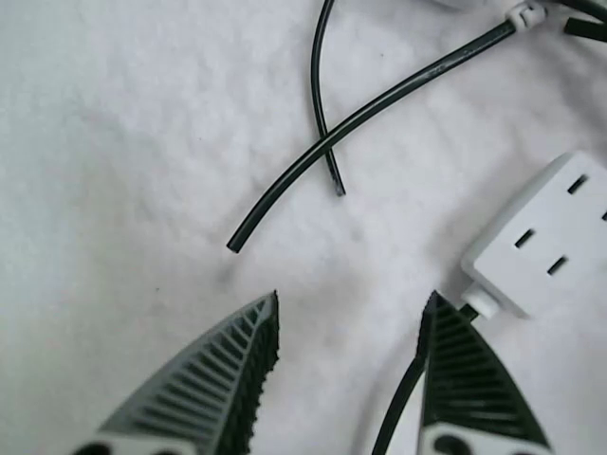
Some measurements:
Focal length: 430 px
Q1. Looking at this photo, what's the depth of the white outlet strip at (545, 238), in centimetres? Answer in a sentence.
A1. From where the picture was taken, the white outlet strip at (545, 238) is about 13.9 centimetres away.

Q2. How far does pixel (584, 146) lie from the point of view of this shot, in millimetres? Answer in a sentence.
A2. The estimated depth of pixel (584, 146) from the camera is 144 millimetres.

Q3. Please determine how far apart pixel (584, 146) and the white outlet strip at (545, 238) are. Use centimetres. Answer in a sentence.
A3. In the real scene, pixel (584, 146) and the white outlet strip at (545, 238) are separated by 3.5 centimetres, point to point.

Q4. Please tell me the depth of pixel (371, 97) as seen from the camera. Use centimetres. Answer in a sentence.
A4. The depth of pixel (371, 97) is 16.1 centimetres.

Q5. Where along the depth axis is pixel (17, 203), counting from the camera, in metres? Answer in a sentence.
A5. Pixel (17, 203) is at a depth of 0.191 metres.

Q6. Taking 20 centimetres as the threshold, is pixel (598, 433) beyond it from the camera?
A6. No

